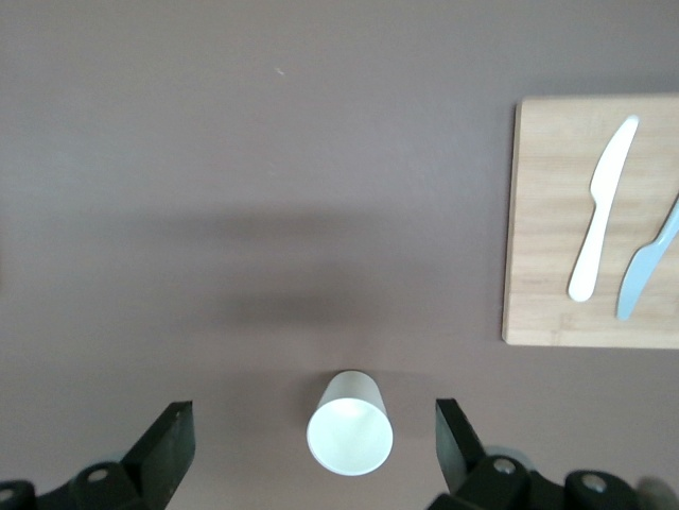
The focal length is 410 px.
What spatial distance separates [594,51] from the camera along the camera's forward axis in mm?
377

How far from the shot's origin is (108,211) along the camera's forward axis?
0.430 meters

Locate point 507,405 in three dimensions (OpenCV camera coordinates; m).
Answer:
(0.178, 0.159, 0.438)

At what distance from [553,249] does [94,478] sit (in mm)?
401

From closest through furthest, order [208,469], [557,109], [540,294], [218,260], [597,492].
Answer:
[597,492] < [557,109] < [540,294] < [218,260] < [208,469]

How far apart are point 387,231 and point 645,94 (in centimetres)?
27.1

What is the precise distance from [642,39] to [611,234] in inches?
7.03

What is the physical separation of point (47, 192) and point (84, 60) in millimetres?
142

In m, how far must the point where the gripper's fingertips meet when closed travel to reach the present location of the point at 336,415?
0.267

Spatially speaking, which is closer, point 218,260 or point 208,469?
point 218,260

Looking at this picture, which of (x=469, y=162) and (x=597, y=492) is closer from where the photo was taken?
(x=597, y=492)

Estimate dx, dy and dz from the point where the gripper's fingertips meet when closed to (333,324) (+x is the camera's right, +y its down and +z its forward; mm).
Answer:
(2, 12, 272)

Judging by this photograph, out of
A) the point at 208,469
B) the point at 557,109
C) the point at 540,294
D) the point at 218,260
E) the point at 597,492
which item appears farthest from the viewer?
the point at 208,469

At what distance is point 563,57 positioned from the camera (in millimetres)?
379

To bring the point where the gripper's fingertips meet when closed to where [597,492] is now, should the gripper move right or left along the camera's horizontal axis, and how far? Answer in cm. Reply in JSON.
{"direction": "right", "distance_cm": 6.8}

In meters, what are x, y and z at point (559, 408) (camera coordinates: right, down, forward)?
(0.232, 0.162, 0.434)

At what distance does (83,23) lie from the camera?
0.402m

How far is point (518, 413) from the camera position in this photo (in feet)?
1.439

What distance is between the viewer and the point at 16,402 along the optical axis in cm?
47.4

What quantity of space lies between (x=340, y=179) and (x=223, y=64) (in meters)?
0.160

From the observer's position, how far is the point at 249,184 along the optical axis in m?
0.417

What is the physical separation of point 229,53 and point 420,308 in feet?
1.042

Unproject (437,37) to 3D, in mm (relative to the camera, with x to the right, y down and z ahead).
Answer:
(90, -206, 384)

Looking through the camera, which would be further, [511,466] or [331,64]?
[331,64]

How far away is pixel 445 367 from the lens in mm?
436

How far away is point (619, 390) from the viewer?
427mm

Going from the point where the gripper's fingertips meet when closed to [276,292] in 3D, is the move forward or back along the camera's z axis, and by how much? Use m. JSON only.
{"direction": "forward", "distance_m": 0.270}
